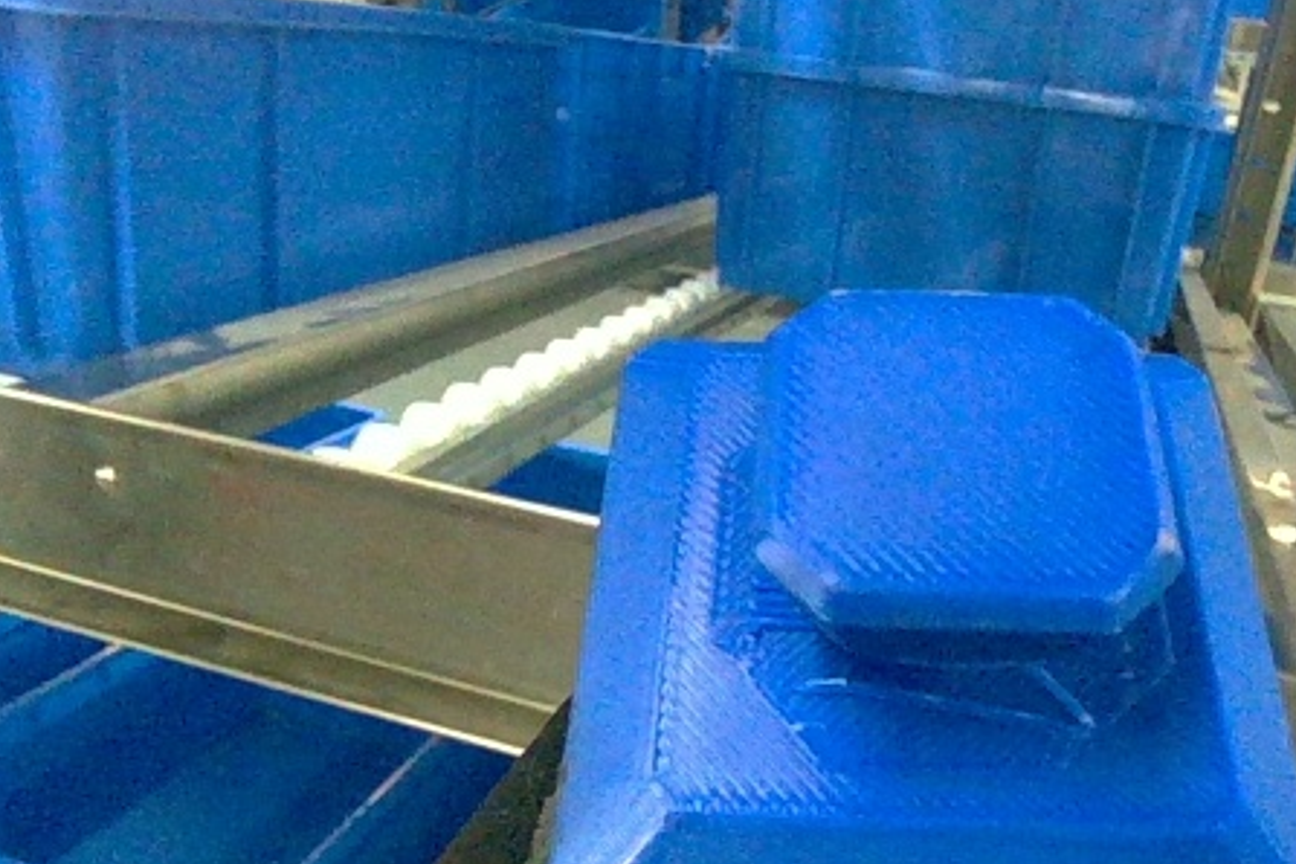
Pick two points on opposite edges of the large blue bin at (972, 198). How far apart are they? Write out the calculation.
True span ≈ 32.7 cm
Edges: (719, 170), (1188, 222)
Apparent span = √((1188 - 719)² + (222 - 170)²) = 472 px
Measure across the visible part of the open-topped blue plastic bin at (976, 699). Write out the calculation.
True span ≈ 4.2 cm
Edges: (578, 688), (1282, 708)
Apparent span = √((1282 - 578)² + (708 - 688)²) = 704 px
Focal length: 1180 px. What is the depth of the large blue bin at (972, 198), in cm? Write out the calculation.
Distance from the camera = focal length × true span / apparent span = 1180 × 32.7 / 472 = 81.8 cm
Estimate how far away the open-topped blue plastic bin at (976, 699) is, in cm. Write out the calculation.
Distance from the camera = focal length × true span / apparent span = 1180 × 4.2 / 704 = 7.0 cm
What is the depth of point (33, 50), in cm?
46.4
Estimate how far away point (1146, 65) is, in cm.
74.9
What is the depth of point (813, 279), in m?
0.858
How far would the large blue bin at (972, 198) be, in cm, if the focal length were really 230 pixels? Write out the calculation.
Distance from the camera = focal length × true span / apparent span = 230 × 32.7 / 472 = 15.9 cm
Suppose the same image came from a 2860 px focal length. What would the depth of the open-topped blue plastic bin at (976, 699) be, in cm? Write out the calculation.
Distance from the camera = focal length × true span / apparent span = 2860 × 4.2 / 704 = 17.1 cm
